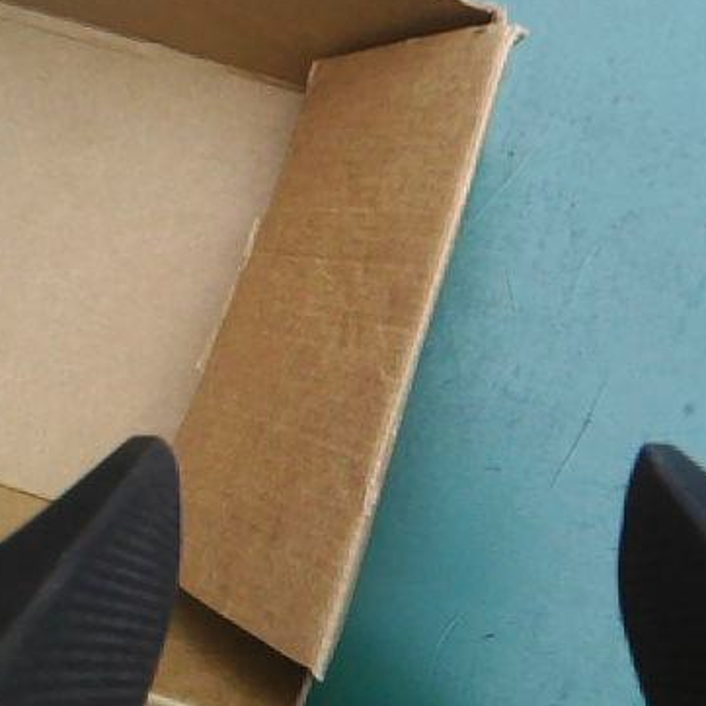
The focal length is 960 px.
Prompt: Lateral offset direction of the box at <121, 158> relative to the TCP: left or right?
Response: left

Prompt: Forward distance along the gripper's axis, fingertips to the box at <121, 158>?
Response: 24.9 centimetres

